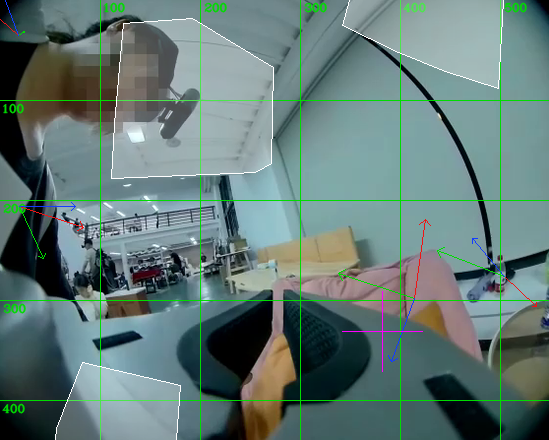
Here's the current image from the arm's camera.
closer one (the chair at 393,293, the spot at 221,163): the chair at 393,293
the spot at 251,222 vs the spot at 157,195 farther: the spot at 157,195
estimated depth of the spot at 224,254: 9 ft
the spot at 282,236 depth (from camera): 7 ft
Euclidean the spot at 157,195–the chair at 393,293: 20 ft
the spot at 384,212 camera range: 3 ft
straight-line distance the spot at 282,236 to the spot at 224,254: 4 ft
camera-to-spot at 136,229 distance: 14 ft
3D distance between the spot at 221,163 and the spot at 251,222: 5 ft
